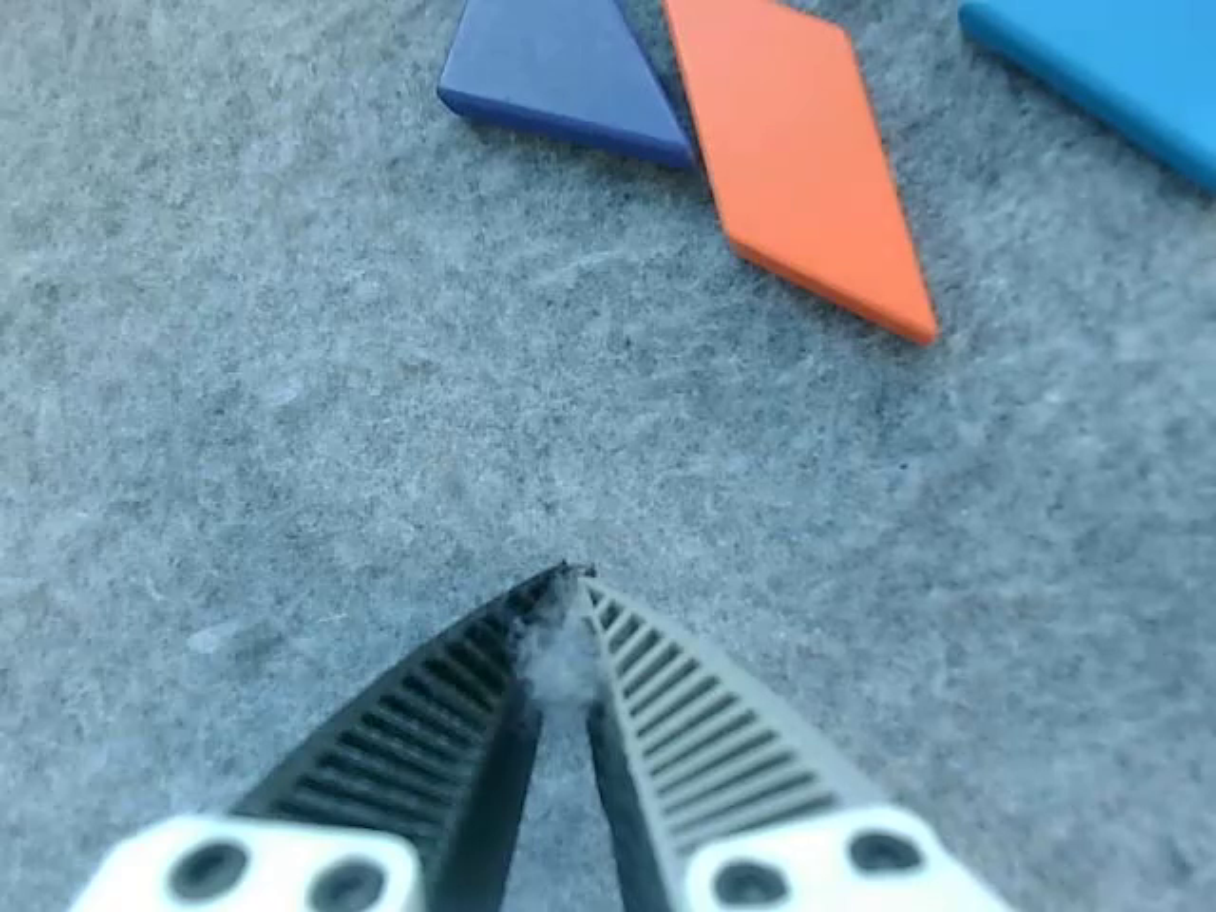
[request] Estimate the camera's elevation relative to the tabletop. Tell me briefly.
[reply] It's 13.5 centimetres up.
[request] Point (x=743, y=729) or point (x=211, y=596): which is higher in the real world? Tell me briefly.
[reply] It's point (x=743, y=729).
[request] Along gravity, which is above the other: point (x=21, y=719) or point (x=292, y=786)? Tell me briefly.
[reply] Point (x=292, y=786) is higher.
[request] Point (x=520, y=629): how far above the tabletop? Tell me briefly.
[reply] It's 2.7 centimetres up.
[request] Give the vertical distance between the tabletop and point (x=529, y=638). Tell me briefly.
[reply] It's 2.7 centimetres up.
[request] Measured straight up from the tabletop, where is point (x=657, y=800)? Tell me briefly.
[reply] Its height is 5.2 centimetres.
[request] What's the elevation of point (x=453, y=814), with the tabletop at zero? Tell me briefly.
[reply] It's 5.7 centimetres up.
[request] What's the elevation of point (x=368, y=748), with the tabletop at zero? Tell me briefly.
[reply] Its height is 5.3 centimetres.
